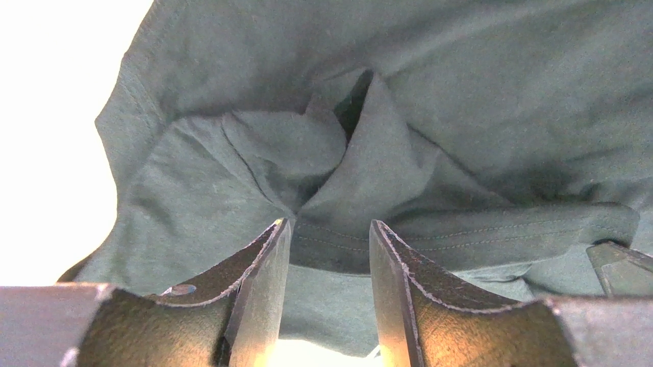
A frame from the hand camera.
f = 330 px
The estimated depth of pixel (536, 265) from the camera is 24.4 centimeters.
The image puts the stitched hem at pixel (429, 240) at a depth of 18.8 centimeters.
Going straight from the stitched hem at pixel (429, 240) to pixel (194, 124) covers 14.0 centimeters.
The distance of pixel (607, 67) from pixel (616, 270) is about 11.5 centimeters.
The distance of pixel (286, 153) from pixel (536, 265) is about 20.7 centimeters.
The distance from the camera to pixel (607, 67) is 18.9 centimeters.
